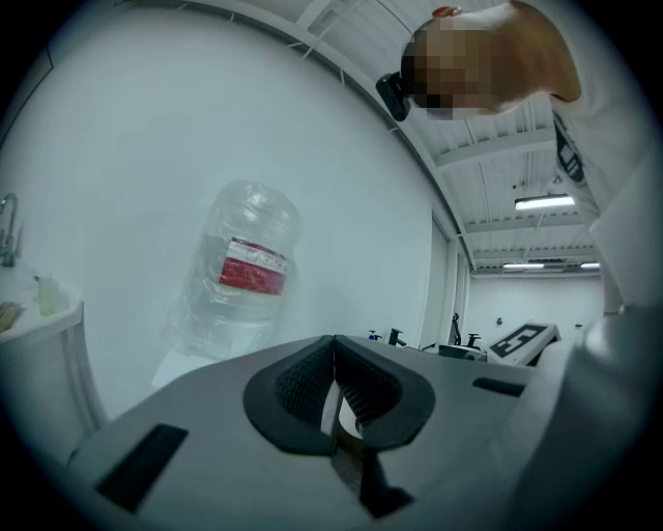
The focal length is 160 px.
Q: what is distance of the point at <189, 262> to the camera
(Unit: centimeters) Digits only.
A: 41
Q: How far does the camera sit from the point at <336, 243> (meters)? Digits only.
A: 0.78
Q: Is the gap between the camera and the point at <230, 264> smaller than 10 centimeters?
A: No.
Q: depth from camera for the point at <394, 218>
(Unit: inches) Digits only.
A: 45
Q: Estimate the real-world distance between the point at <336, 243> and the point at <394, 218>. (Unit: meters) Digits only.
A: 0.64
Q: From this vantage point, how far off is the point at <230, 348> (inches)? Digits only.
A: 11
